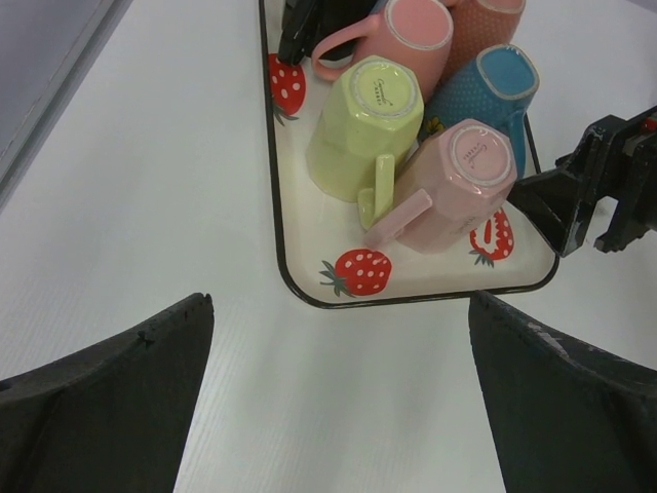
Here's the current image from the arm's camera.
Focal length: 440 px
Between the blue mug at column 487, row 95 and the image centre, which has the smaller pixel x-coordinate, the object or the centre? The centre
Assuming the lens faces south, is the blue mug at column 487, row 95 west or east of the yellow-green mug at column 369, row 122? West
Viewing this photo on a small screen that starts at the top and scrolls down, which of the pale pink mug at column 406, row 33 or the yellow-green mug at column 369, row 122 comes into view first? The pale pink mug
